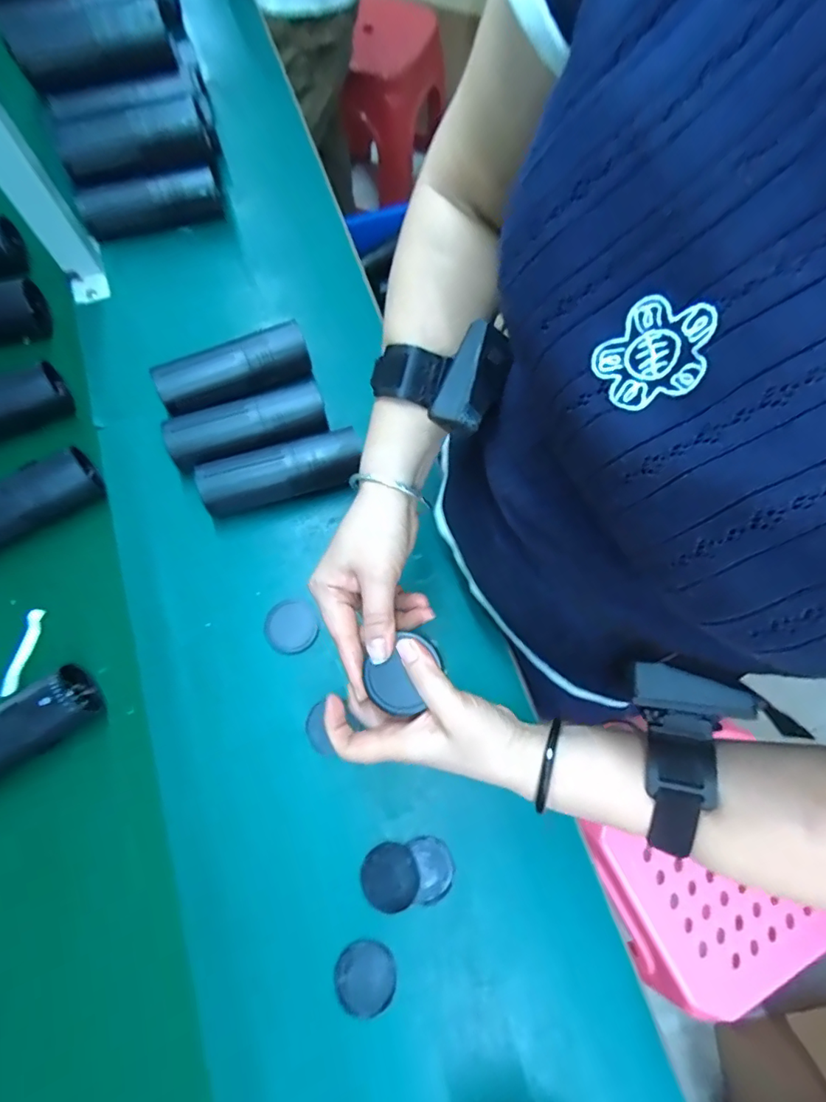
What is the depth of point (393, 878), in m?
0.434
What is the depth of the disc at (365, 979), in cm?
41.5
